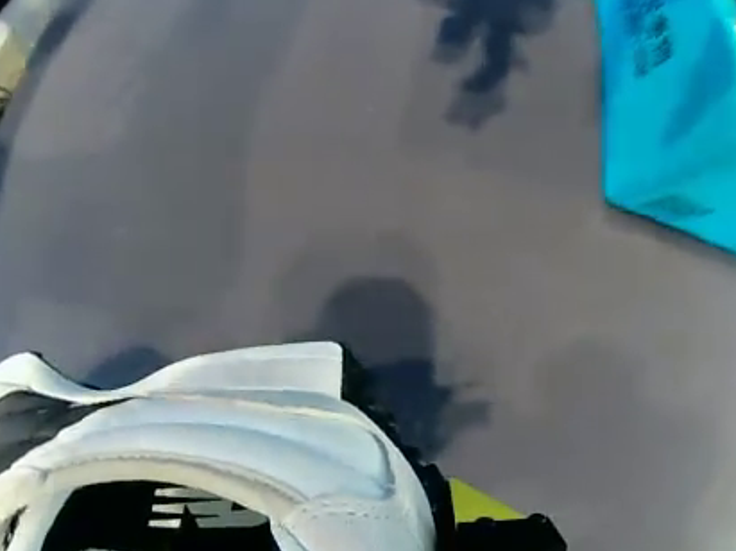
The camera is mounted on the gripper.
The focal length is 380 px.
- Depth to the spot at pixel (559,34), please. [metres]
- 0.234 metres
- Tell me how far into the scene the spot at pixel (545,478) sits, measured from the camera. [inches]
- 8.6 inches
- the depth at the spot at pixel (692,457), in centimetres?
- 21.1 centimetres
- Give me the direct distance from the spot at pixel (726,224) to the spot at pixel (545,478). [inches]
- 9.1 inches
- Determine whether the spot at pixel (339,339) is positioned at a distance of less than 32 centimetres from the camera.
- yes
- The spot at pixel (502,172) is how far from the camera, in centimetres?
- 23.0 centimetres
